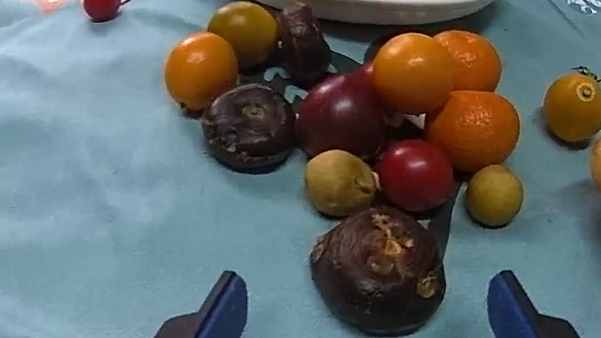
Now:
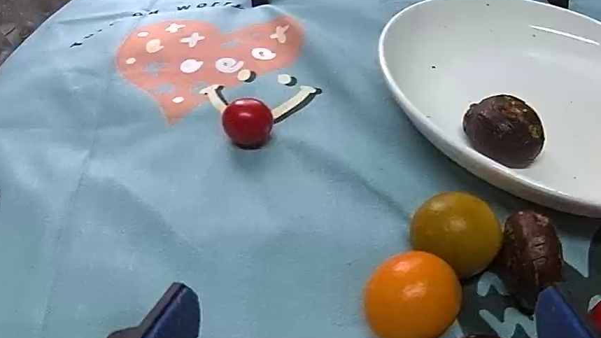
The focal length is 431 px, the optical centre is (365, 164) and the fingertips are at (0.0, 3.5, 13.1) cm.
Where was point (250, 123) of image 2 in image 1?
[103, 0]
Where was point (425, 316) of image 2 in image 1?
[205, 74]
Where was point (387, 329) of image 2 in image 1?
[178, 88]
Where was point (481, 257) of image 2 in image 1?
[258, 43]
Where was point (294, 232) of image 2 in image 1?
[130, 56]
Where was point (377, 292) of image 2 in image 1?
[171, 60]
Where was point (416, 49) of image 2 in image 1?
out of view
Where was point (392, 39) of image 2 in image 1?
out of view
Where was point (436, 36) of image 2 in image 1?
out of view
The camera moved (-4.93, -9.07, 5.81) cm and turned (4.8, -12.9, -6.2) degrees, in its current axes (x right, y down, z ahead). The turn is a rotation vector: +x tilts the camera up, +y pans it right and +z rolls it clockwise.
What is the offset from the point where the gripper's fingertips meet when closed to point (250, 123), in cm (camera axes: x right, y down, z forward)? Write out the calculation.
In image 1: (103, 0)
Lens distortion: too large to triangulate
Estimated depth ≈ 24.1 cm
Right of the camera ≈ -6.7 cm
Down from the camera ≈ -2.4 cm
From the fingertips = (right, down, depth) - fingertips = (-6.7, -2.4, 24.1) - (0.0, 3.5, 13.1) = (-6.7, -5.9, 11.0) cm
Is that point where the fingertips would close? no
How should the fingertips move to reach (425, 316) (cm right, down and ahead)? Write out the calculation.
In image 1: (205, 74)
Lens distortion: too large to triangulate
Estimated depth ≈ 15.0 cm
Right of the camera ≈ 2.2 cm
Down from the camera ≈ 5.6 cm
From the fingertips = (right, down, depth) - fingertips = (2.2, 5.6, 15.0) - (0.0, 3.5, 13.1) = (2.2, 2.1, 1.9) cm
Is that point where the fingertips would close? no
